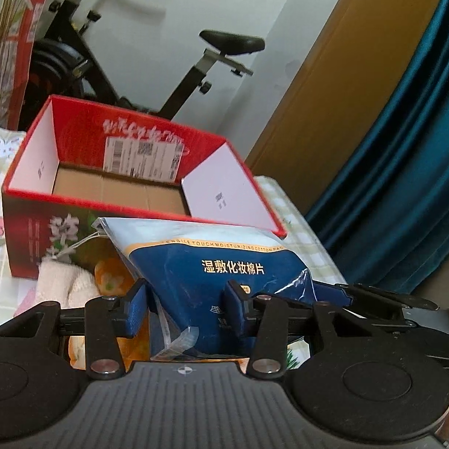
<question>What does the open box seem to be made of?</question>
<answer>It seems to be made of cardboard.</answer>
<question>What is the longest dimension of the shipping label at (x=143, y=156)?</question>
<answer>Roughly 0.130m at its longest.</answer>
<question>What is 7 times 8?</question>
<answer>Seven times eight is 56.</answer>
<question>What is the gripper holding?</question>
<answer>It is holding a blue plastic package with Chinese text on it.</answer>
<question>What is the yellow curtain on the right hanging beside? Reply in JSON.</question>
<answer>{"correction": "The curtain on the right is teal blue, not yellow.", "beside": "a brown panel"}</answer>
